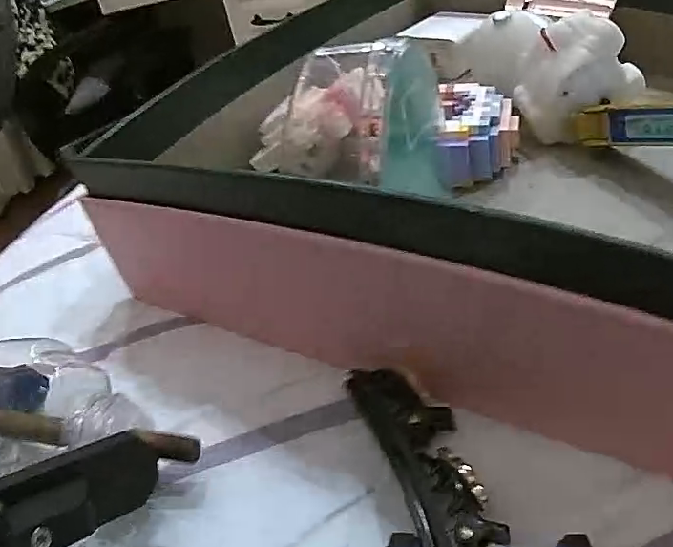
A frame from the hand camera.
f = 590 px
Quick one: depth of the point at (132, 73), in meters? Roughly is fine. 1.67 m.
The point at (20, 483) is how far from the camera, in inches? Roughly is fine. 4 in.
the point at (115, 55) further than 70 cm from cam Yes.
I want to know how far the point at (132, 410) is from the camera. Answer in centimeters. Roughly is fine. 14 cm.
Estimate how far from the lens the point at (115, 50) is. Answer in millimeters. 1657 mm.
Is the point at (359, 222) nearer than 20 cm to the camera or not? Yes.
